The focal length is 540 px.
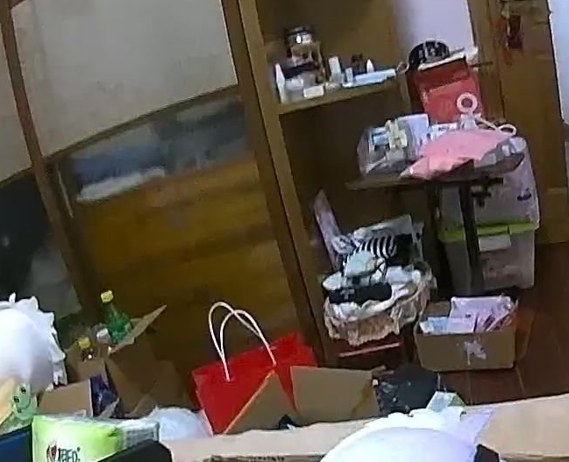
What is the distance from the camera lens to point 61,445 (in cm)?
17.5

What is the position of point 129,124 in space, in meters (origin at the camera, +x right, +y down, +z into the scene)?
(-0.424, -0.295, 1.405)

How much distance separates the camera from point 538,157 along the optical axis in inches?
68.45

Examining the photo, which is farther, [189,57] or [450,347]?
[189,57]

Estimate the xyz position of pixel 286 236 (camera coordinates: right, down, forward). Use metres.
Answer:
(0.004, 0.013, 1.388)

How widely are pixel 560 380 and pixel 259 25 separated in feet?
3.633

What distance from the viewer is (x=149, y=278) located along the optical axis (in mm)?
1619

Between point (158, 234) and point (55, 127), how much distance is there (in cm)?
45.2

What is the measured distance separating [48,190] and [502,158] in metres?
1.233

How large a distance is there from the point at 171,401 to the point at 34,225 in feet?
2.696

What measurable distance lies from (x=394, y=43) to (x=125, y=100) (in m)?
0.732

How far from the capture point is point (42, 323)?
1.086 m

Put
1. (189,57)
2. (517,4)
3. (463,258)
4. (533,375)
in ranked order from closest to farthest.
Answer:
(533,375), (189,57), (463,258), (517,4)

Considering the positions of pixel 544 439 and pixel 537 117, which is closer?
pixel 544 439

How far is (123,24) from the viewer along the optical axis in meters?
1.322

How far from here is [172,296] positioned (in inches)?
63.60

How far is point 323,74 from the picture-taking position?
4.745ft

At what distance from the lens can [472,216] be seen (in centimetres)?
124.9

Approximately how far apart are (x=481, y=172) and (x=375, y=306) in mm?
397

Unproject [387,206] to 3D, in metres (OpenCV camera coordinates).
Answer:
(0.292, -0.073, 1.551)

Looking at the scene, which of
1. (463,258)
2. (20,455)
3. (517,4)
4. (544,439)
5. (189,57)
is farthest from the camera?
(517,4)

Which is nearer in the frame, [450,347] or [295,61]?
[450,347]

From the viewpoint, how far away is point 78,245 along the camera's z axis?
1594mm
